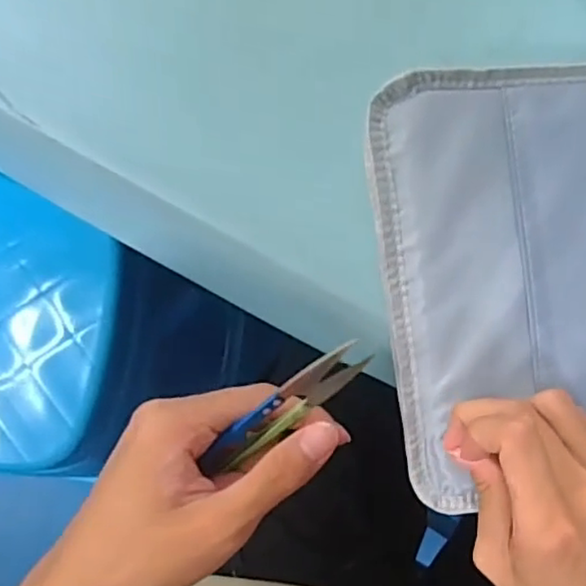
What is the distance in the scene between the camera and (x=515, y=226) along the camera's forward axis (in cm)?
32.6

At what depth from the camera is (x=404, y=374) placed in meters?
0.33

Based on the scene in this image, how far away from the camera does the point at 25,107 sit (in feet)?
1.30

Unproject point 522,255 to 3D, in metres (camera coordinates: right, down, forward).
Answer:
(0.123, -0.019, 0.322)

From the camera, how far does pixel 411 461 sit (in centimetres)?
32.4

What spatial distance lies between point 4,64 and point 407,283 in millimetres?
235

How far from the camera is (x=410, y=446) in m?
0.33

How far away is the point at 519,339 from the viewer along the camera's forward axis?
0.32 m

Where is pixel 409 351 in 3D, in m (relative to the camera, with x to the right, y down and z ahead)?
(0.064, 0.032, 0.328)

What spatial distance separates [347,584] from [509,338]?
267 millimetres

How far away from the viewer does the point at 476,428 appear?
0.859 ft

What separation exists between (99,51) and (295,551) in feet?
1.12

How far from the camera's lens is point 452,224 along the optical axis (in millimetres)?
334

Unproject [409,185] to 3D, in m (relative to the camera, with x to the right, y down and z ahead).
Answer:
(0.065, -0.053, 0.339)

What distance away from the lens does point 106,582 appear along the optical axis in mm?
286
